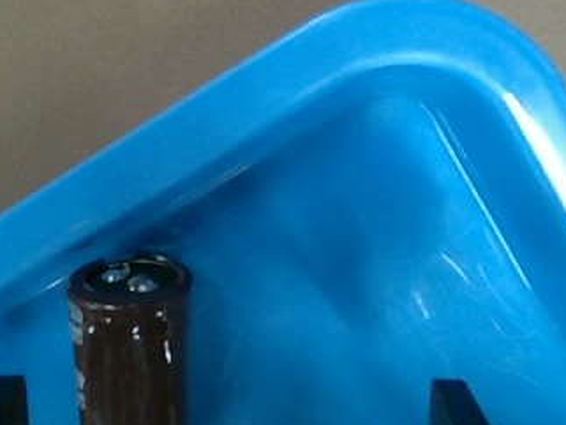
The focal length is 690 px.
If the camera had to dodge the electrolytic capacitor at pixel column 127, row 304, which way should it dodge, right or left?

right

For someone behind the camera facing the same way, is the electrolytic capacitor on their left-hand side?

yes

